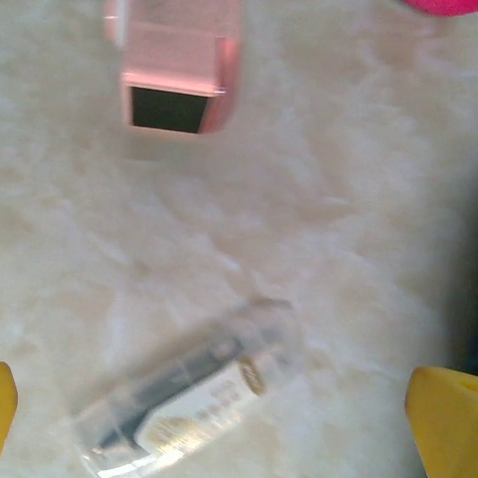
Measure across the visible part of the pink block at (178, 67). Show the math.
Real size: about 6.5 cm
Edges: (121, 67), (239, 67)
Size in the image = 239 - 121 = 118 px
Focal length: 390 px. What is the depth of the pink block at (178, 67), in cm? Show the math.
Distance from the camera = focal length * real size / size in the image = 390 * 6.5 / 118 = 21.5 cm
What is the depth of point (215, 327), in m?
0.235
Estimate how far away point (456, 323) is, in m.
0.265
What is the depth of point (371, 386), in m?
0.246
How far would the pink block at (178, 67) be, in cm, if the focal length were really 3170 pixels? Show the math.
Distance from the camera = focal length * real size / size in the image = 3170 * 6.5 / 118 = 174.6 cm
